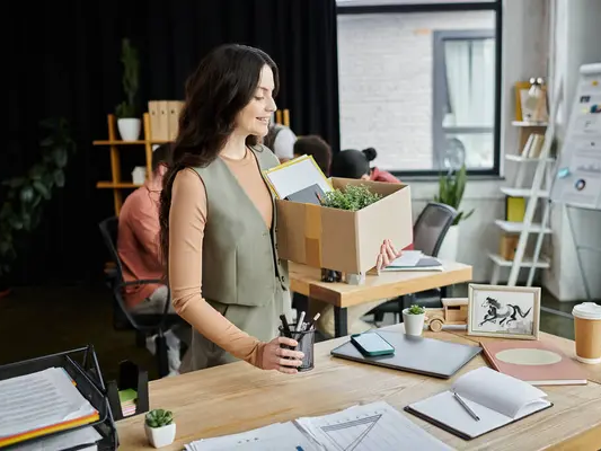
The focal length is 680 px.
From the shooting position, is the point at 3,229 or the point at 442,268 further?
the point at 3,229

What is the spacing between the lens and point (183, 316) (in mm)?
1560

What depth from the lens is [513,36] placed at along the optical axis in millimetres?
5272

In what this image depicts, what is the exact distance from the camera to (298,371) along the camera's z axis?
1.54 m

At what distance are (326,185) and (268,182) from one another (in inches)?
5.9

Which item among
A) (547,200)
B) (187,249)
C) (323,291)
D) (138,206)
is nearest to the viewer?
(187,249)

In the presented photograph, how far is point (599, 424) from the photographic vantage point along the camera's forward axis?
127cm

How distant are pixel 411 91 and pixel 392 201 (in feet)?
13.8

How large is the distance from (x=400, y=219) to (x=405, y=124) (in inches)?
163

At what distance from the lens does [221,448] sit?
47.5 inches

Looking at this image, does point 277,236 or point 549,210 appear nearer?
point 277,236

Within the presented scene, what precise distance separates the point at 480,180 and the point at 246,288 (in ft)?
13.5

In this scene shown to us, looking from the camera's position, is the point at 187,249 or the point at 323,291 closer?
the point at 187,249

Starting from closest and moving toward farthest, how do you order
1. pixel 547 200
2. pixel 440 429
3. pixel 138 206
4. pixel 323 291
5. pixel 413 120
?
1. pixel 440 429
2. pixel 323 291
3. pixel 138 206
4. pixel 547 200
5. pixel 413 120

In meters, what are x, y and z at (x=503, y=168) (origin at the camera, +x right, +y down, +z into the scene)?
(1.63, -0.46, 5.47)

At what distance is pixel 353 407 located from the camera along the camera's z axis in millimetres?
1355

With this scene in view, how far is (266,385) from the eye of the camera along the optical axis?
4.93 feet

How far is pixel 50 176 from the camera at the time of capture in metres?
5.31

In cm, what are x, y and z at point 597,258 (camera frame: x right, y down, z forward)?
(206, 23, 472)

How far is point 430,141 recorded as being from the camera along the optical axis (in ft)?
18.7

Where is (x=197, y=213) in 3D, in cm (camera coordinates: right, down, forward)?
(-23, -3, 157)

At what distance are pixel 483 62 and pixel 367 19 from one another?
1.01m

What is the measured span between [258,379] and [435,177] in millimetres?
4245
